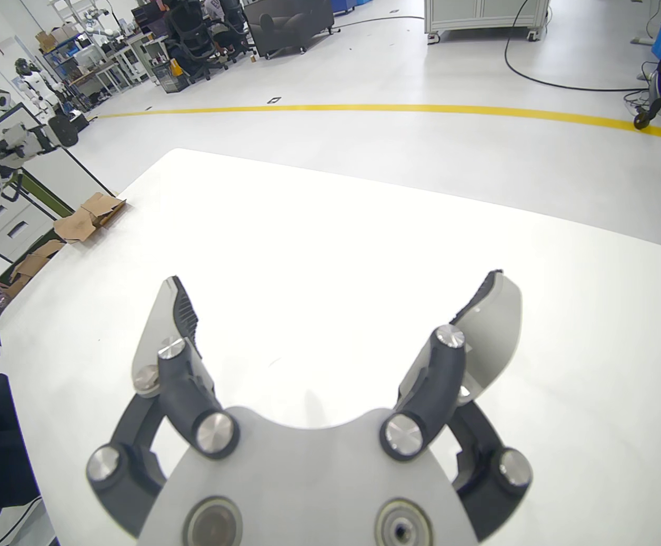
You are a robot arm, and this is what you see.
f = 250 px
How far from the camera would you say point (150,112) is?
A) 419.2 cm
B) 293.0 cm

B

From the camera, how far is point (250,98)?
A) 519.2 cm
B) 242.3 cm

B

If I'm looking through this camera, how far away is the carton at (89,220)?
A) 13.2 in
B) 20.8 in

B

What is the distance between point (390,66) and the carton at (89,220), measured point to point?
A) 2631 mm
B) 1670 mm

A

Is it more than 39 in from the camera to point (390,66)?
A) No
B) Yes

B

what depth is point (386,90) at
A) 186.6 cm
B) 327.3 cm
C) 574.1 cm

A

